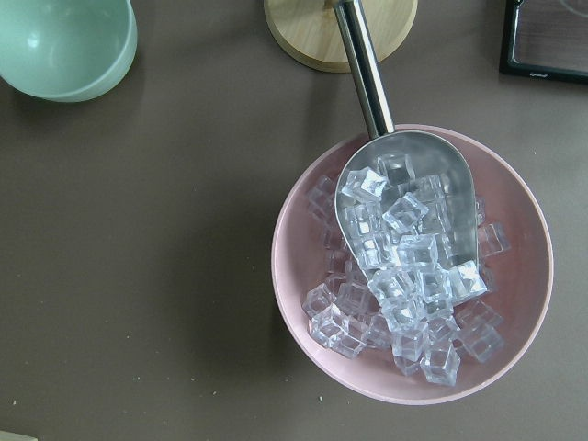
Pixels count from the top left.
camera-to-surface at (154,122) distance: 420 millimetres.
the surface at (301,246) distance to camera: 358 millimetres.
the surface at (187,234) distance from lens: 407 millimetres.
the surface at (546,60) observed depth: 399 millimetres.
